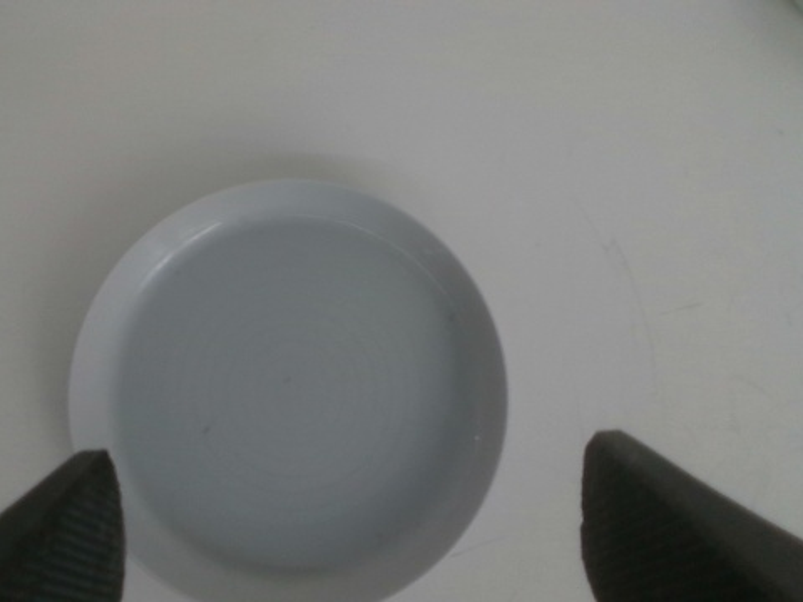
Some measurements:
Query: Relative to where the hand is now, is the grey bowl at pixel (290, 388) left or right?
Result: left
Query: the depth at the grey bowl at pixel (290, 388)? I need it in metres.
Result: approx. 0.327 meters
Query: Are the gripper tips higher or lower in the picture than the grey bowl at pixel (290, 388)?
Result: lower
